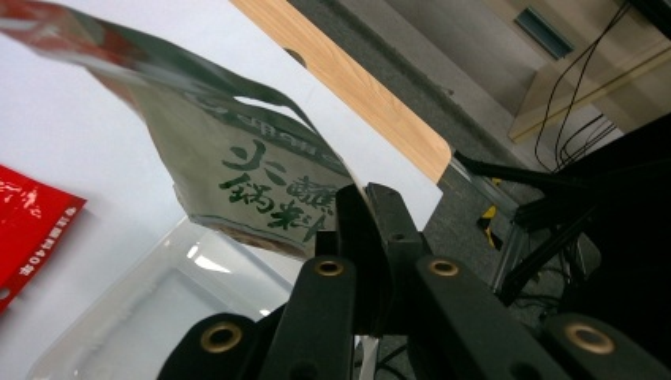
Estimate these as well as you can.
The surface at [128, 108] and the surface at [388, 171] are 28 centimeters apart.
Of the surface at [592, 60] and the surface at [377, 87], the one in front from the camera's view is the surface at [377, 87].
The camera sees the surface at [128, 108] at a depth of 32 centimeters.
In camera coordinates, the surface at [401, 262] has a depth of 8 centimeters.
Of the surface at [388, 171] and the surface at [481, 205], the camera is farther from the surface at [481, 205].
